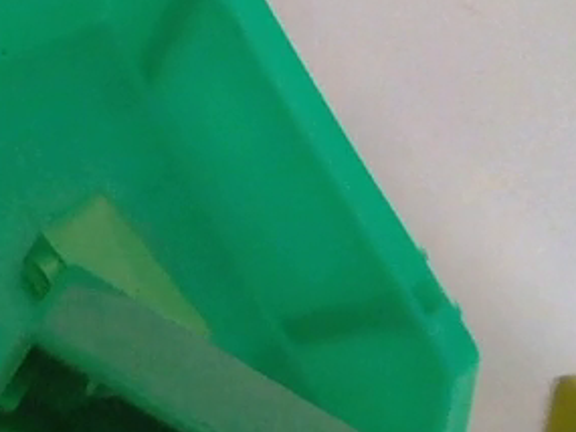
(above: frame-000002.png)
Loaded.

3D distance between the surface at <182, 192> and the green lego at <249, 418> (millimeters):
166
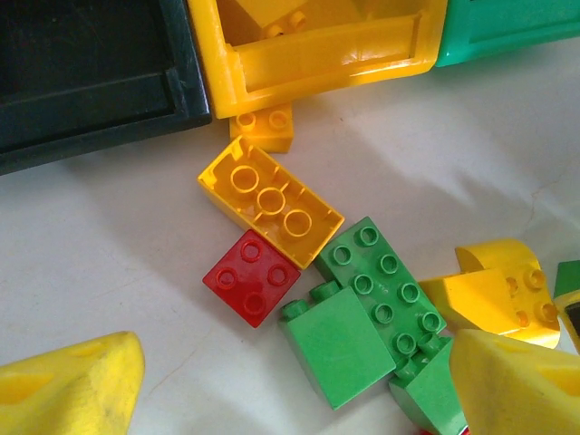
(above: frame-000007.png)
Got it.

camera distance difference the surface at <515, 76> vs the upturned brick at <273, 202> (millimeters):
67
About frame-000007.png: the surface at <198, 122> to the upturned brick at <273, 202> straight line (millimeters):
49
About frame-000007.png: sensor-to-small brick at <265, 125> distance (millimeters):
175
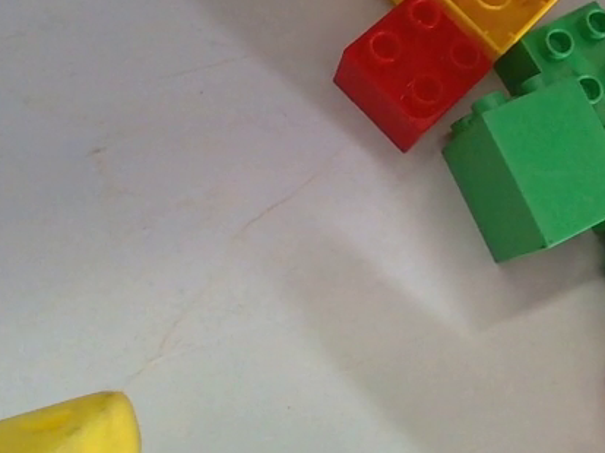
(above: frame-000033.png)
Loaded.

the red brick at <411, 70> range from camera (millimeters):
155
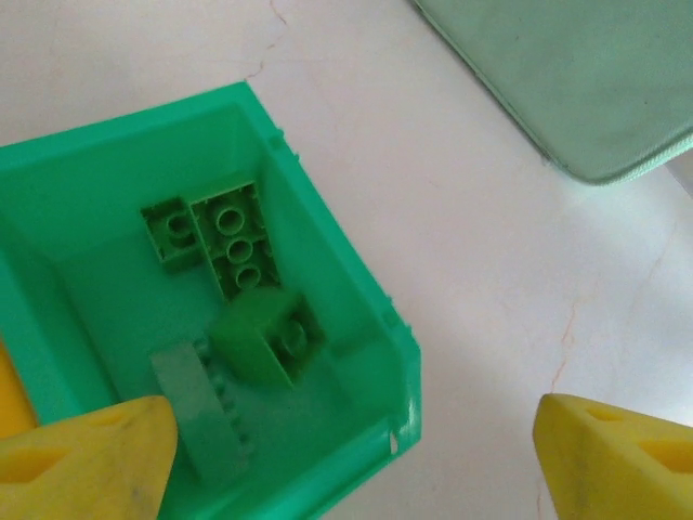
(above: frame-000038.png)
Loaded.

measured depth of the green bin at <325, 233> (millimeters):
175
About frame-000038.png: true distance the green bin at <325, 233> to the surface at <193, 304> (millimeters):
93
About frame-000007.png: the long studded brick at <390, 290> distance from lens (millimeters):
166
